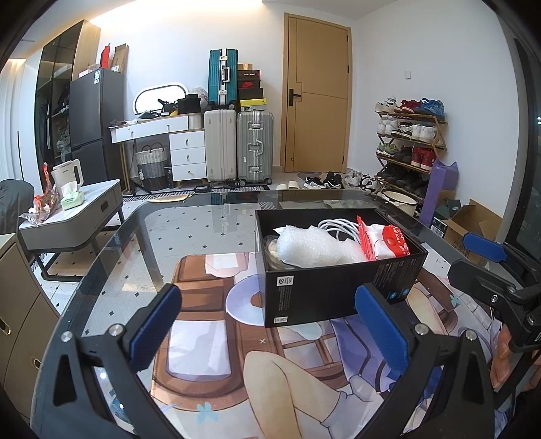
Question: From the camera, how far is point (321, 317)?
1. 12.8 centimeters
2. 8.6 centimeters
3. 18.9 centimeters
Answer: 3. 18.9 centimeters

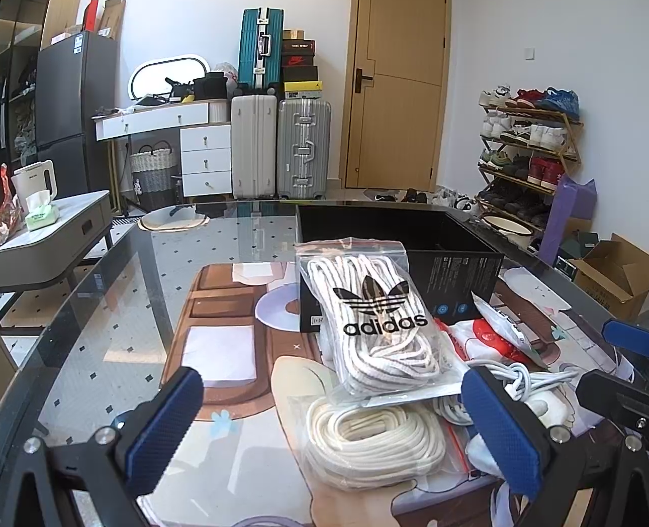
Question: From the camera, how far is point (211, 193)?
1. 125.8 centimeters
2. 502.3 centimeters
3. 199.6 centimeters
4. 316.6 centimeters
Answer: 3. 199.6 centimeters

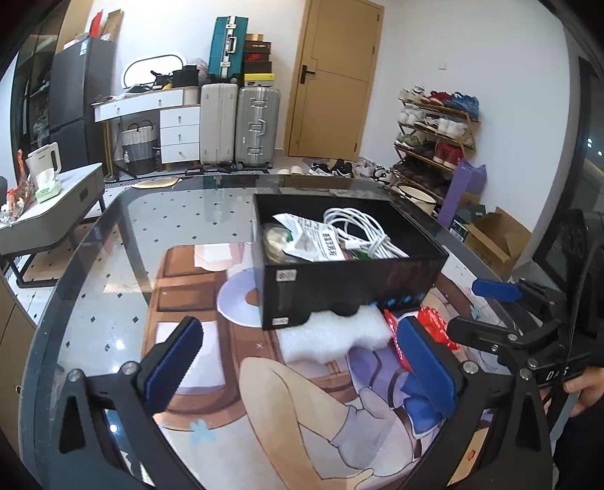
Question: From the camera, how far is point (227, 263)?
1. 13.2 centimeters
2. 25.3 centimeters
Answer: 2. 25.3 centimeters

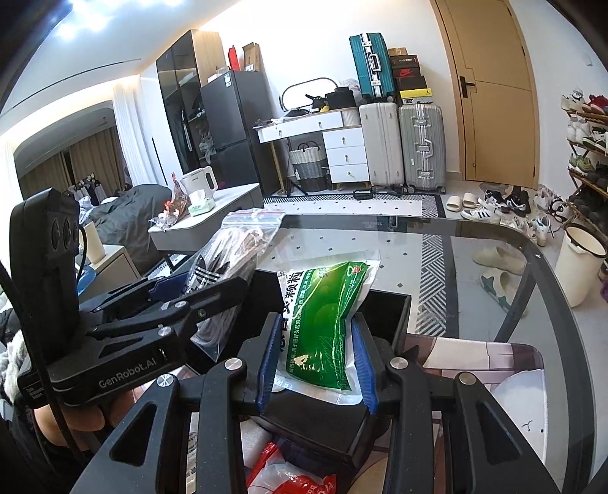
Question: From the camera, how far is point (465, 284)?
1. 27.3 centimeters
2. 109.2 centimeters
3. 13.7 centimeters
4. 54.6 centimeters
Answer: 1. 27.3 centimeters

